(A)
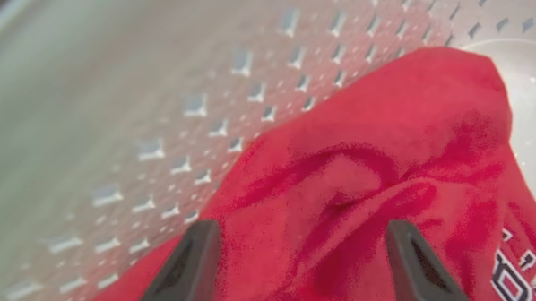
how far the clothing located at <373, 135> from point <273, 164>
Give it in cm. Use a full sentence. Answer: As the crow flies, the clothing located at <373, 135> to point <273, 164> is 2.8cm.
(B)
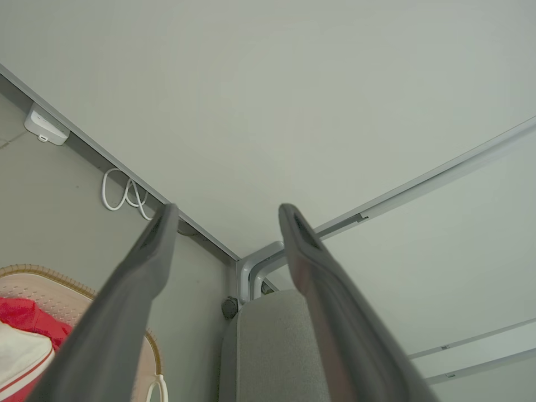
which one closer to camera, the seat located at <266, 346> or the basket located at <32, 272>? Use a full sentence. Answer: In the comparison between the seat located at <266, 346> and the basket located at <32, 272>, the closer to the camera is the basket.
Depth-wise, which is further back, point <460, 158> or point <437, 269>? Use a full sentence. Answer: Measured from the camera, the farther of point <460, 158> and point <437, 269> is point <437, 269>.
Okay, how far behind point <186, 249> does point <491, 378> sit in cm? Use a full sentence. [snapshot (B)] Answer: The difference in camera distance, point <491, 378> minus point <186, 249>, is 42.2cm.
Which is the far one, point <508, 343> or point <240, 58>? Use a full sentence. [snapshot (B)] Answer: Between point <508, 343> and point <240, 58>, the more distant from the lens is point <508, 343>.
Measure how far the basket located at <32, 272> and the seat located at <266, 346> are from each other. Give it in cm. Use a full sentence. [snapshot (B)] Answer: The direct distance between the basket located at <32, 272> and the seat located at <266, 346> works out to 47.8cm.
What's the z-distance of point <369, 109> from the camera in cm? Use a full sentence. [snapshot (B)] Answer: The camera depth at point <369, 109> is 64.1cm.
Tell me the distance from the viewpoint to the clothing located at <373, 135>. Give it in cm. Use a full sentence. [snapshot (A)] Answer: Relative to the camera, the clothing located at <373, 135> sits at a depth of 11.5cm.
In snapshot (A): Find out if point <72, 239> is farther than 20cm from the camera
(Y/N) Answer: N
